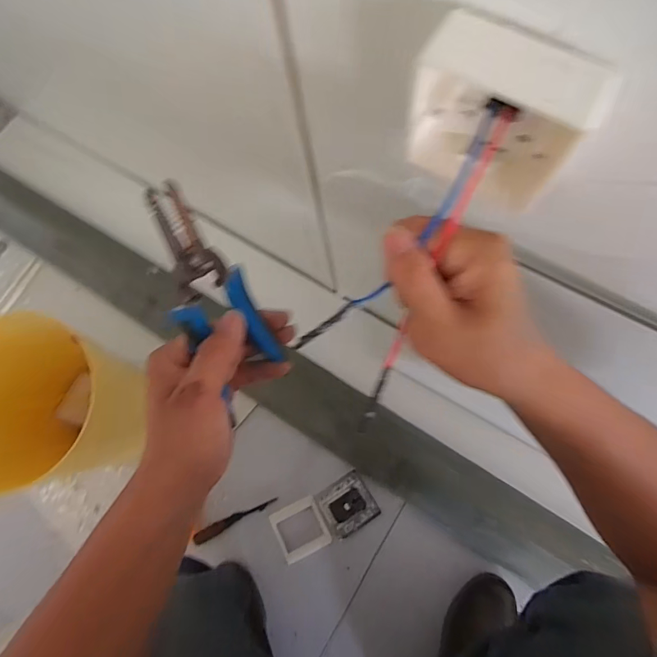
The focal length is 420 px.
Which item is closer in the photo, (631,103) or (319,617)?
(631,103)

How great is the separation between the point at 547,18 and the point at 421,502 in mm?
652

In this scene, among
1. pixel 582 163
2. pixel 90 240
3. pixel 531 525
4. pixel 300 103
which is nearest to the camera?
pixel 582 163

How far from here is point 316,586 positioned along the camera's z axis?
670 millimetres

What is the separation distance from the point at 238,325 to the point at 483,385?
0.520 feet

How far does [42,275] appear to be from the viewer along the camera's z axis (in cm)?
84.9

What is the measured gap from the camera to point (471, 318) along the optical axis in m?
0.224

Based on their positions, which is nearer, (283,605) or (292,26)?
(292,26)

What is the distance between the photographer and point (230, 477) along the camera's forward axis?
73.5cm

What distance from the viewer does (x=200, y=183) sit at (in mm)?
1066

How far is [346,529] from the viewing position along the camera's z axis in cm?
68.8

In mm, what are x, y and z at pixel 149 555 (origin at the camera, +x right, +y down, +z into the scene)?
(-118, 150, 278)

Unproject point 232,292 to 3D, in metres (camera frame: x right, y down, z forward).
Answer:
(-0.067, -0.025, 0.295)

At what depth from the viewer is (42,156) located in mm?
912

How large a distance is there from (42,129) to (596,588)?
4.179ft

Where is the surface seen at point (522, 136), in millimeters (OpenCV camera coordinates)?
(113, -112, 246)

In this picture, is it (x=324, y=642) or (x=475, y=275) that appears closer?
(x=475, y=275)

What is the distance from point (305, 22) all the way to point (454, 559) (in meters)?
0.714

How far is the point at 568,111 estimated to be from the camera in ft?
0.618

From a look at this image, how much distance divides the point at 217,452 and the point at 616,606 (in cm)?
33.7

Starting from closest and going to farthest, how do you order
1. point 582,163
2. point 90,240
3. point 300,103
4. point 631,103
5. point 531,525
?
point 631,103, point 582,163, point 300,103, point 531,525, point 90,240

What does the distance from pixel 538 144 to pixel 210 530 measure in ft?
2.310

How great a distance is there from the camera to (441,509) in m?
0.678
